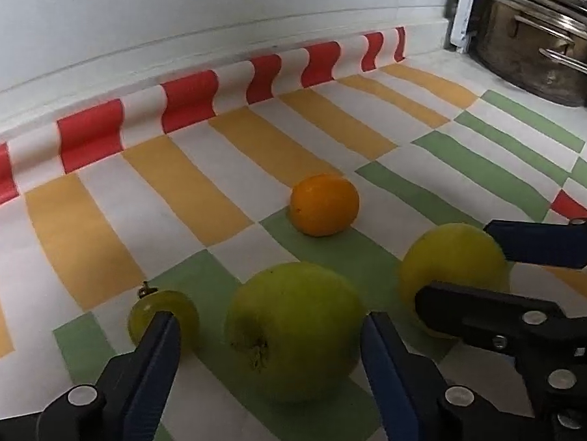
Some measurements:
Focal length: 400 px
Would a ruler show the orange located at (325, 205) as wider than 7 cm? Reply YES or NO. NO.
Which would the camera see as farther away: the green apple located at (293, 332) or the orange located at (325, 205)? The orange is further.
